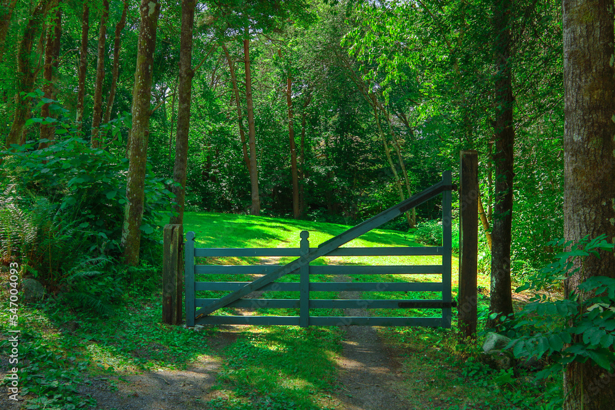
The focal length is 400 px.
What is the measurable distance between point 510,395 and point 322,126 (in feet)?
77.1

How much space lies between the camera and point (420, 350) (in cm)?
520

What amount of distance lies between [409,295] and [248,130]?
17.4 meters

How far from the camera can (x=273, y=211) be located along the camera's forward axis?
89.6 ft

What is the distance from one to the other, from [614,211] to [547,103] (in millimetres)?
2709

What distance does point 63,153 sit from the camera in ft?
18.8

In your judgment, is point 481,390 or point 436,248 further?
point 436,248

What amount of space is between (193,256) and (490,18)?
17.2 ft

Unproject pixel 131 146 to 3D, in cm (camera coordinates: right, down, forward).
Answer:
(-275, -91, 623)

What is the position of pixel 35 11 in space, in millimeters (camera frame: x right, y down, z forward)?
(-5987, -4262, 8766)

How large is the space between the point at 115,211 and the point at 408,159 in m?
21.9

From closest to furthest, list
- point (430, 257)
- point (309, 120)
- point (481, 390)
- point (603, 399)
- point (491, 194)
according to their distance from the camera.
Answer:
point (603, 399) → point (481, 390) → point (491, 194) → point (430, 257) → point (309, 120)

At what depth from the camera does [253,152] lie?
2128cm

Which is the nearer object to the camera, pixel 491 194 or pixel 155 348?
pixel 155 348

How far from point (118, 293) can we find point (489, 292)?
23.2 ft

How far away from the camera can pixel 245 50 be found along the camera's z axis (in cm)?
2016

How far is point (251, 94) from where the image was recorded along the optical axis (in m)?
20.9

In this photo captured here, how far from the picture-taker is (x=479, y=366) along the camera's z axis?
178 inches

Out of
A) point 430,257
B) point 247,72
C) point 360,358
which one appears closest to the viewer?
point 360,358

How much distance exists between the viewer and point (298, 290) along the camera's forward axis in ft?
17.3

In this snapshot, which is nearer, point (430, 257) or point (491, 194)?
point (491, 194)

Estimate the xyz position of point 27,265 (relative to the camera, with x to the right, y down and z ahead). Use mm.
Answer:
(-3423, 738, 4879)

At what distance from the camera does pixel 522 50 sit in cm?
525
